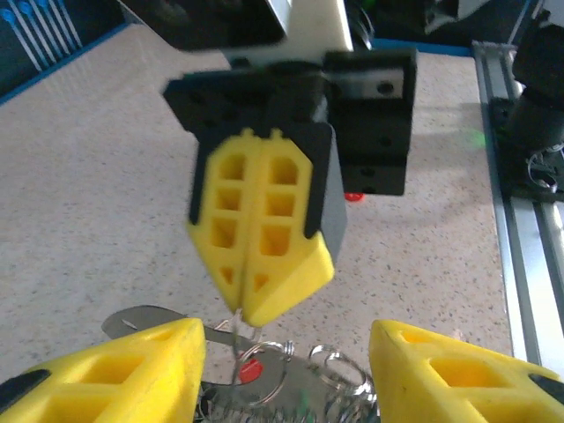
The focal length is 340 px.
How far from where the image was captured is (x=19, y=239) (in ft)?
1.142

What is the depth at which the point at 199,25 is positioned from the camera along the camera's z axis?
99 millimetres

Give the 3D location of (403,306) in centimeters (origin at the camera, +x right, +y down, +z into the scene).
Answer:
(10.2, 8.0, 28.8)

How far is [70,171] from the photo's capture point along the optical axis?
0.419 meters

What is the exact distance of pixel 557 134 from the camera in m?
0.373

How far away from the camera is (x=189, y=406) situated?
3.21 inches

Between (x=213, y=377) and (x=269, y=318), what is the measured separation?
16.8cm

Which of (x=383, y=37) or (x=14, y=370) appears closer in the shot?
(x=14, y=370)

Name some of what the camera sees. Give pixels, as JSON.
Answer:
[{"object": "thin keyring", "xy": [236, 328]}]

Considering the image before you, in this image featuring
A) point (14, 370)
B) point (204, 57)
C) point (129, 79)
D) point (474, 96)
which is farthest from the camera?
point (204, 57)

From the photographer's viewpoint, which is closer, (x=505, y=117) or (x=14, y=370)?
(x=14, y=370)

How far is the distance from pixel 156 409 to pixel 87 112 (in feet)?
1.815

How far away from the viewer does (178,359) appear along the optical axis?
73 mm

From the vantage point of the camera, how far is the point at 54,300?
0.301m

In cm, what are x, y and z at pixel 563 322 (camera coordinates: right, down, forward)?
(22.7, 9.0, 27.3)

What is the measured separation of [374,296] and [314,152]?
0.704 ft

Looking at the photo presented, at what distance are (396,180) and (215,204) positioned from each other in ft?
0.273

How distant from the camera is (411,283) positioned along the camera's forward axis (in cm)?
30.2
